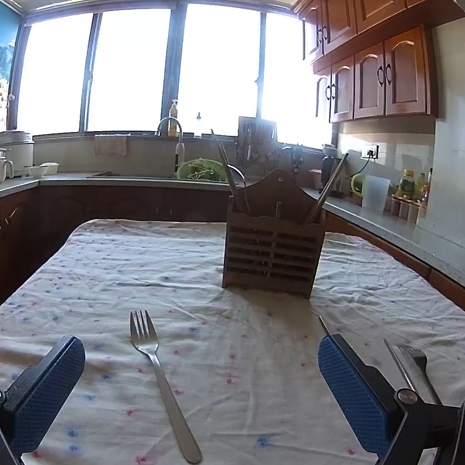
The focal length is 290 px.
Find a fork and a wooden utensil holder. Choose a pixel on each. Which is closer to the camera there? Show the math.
Fork: pixel (144, 338), depth ~ 29.3 cm
Wooden utensil holder: pixel (270, 252), depth ~ 40.3 cm
Compare the depths: 29.3 < 40.3
Answer: fork
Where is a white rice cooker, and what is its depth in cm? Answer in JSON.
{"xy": [16, 142], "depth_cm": 139.3}
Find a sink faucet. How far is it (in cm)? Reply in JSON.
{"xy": [180, 146], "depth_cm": 168.0}
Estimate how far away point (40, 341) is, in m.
0.262
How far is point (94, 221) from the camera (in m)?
0.672
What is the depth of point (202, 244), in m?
0.611
